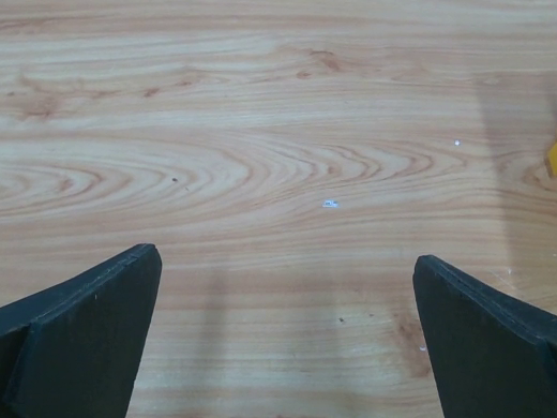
How far away does point (78,123) sit from the point where this was shot? Roughly is fine.
0.28 m

Could you estimate how far point (528,16) is from the camera? Roughly is fine.
0.31 m

How far back from the lens is point (258,56)? Roughly is fine.
0.30 m

How far away from the viewer does point (386,74) sit? Roughly is fine.
0.29 m

What distance separates point (142,155) from the camera? Roughly is fine.
0.26 m

